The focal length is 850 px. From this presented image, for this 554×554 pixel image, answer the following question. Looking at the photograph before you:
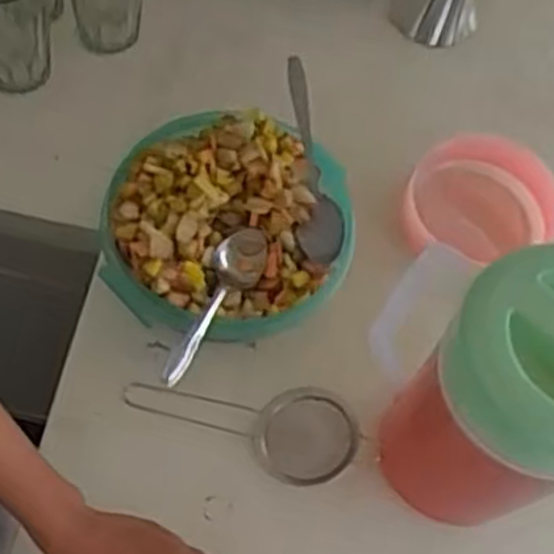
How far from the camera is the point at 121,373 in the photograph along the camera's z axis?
26.23 inches

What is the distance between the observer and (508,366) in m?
0.475

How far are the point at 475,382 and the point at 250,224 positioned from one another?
10.26 inches

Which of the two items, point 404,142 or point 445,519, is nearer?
point 445,519

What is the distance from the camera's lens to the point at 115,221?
0.647 meters

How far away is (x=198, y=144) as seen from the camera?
2.261 feet

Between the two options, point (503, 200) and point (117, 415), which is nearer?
point (117, 415)

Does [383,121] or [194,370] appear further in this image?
[383,121]

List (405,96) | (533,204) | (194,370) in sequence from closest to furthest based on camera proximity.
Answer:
(194,370)
(533,204)
(405,96)

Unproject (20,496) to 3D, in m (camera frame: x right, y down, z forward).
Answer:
(-0.156, 0.134, 0.499)

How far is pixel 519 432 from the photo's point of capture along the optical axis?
47.3 centimetres

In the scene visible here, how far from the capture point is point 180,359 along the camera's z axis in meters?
0.587

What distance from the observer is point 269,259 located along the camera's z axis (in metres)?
0.677

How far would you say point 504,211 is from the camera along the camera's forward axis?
0.799m

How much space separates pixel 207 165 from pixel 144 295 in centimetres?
11.7

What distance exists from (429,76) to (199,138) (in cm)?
28.6

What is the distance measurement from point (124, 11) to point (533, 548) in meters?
0.586

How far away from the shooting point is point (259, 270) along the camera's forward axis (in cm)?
67.5

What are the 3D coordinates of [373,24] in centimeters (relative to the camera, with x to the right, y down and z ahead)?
(9.2, -24.8, 88.1)

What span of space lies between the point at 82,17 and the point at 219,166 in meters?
0.236

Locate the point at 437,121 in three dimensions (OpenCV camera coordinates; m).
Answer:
(0.156, -0.152, 0.882)

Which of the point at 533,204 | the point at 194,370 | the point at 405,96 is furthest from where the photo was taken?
the point at 405,96

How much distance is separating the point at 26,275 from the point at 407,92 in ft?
1.405
